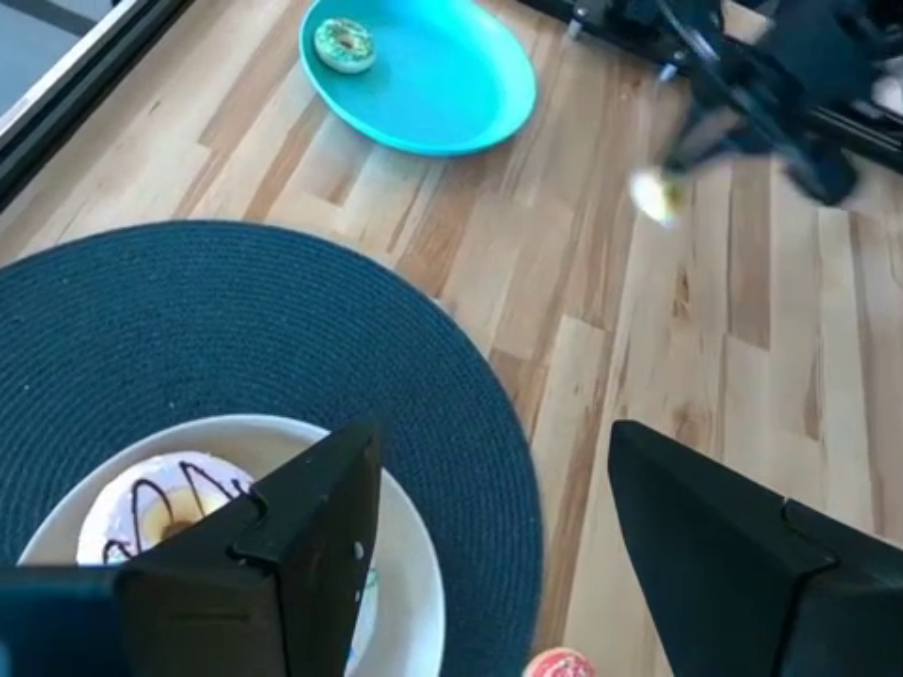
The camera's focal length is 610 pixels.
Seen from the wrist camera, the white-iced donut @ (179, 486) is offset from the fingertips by 14.6 centimeters to the left.
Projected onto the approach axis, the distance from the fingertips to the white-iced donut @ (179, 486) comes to 16.1 centimeters.
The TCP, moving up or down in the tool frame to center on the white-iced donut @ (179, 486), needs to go 11.2 centimeters down.
